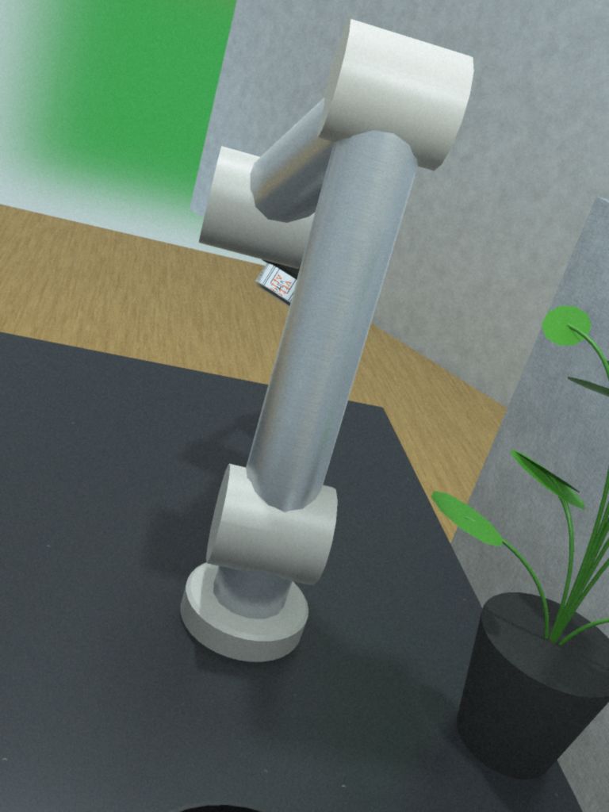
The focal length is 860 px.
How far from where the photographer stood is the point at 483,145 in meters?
3.942

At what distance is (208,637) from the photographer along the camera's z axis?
0.859 m

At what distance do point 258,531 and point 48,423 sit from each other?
1.573ft

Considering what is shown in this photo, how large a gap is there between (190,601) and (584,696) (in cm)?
38.5

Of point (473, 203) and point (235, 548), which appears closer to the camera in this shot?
point (235, 548)

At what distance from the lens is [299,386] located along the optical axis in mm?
795

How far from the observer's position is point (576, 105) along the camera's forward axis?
3.589 metres

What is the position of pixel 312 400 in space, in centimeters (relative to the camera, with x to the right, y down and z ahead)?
(0.8, -0.5, 79.7)

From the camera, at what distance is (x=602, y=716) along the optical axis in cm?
118.3

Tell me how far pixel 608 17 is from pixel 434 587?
315.7 centimetres

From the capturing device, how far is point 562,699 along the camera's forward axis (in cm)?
75.9

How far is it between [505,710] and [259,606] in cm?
25.4

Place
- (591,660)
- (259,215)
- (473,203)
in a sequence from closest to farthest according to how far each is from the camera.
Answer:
(591,660) < (259,215) < (473,203)

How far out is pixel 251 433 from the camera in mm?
1321

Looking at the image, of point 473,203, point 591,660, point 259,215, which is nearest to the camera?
point 591,660

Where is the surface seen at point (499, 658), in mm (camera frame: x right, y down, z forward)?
(177, 229, 783)

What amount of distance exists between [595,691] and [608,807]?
48.0 cm

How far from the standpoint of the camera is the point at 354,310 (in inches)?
30.62

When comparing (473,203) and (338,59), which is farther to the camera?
(473,203)

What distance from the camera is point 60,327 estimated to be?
3368 mm

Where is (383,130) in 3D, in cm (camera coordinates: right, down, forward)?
(6.7, -23.4, 73.1)

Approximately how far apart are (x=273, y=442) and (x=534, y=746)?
371 millimetres
